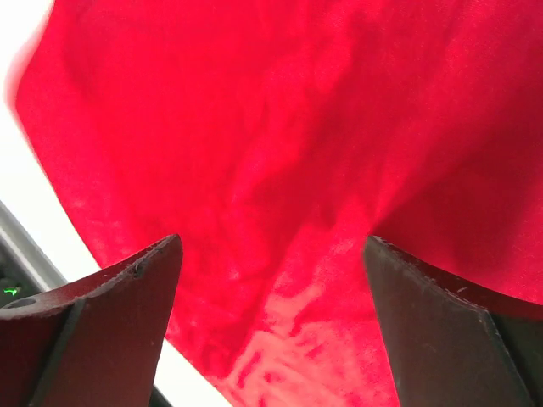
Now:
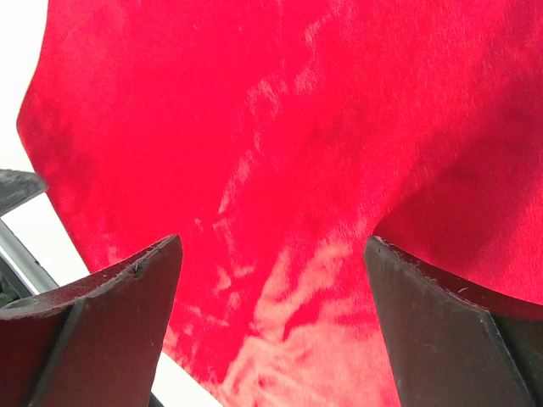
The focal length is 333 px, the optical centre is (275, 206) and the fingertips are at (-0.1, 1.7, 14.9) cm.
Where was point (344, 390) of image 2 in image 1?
[355, 388]
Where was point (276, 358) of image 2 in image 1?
[285, 353]
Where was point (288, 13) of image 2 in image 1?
out of view
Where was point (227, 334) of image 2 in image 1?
[235, 327]
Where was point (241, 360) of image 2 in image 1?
[248, 354]
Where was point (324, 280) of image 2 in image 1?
[339, 274]
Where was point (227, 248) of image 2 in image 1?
[237, 241]
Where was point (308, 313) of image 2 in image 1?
[321, 308]
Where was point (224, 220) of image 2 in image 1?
[234, 214]
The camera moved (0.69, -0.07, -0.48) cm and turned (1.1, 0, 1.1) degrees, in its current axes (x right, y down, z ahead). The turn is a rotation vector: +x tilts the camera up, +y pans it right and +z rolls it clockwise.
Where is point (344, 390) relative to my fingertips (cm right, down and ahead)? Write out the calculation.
Match in image 1: (355, 388)
Lens distortion: small
Without the rotation = (355, 388) rotated by (-1.1, 0, -1.1) degrees = (359, 395)
Shift in x = 359 − 344 = 15 px
Pixels from centre = 359 − 275 = 84 px
Depth = (focal length × move right − pixels from centre × move ahead) / shift = (333 × 0.69 − 84 × (-0.48)) / 15 = (229.77 − (-40.32)) / 15 = 270.09 / 15 = 18.0 cm
Right of the camera ≈ 3.8 cm
Down from the camera ≈ 10.1 cm
Offset = (right, down, depth) − fingertips = (3.8, 10.1, 18.0) − (-0.1, 1.7, 14.9) = (3.9, 8.4, 3.1) cm
Would closing now pinch that exact spot? no
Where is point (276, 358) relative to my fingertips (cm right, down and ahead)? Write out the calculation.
Match in image 1: (285, 353)
Lens distortion: small
Without the rotation = (285, 353) rotated by (-1.1, 0, -1.1) degrees = (288, 360)
Shift in x = 288 − 276 = 12 px
Pixels from centre = 288 − 275 = 13 px
Depth = (focal length × move right − pixels from centre × move ahead) / shift = (333 × 0.69 − 13 × (-0.48)) / 12 = (229.77 − (-6.24)) / 12 = 236.01 / 12 = 19.7 cm
Right of the camera = (x − centre x) × depth / focal length = (276 − 275) × 19.7 / 333 = 0.1 cm
Down from the camera = (y − centre y) × depth / focal length = (358 − 206) × 19.7 / 333 = 9.0 cm
Offset = (right, down, depth) − fingertips = (0.1, 9.0, 19.7) − (-0.1, 1.7, 14.9) = (0.2, 7.3, 4.8) cm
Would closing now pinch that exact spot? no
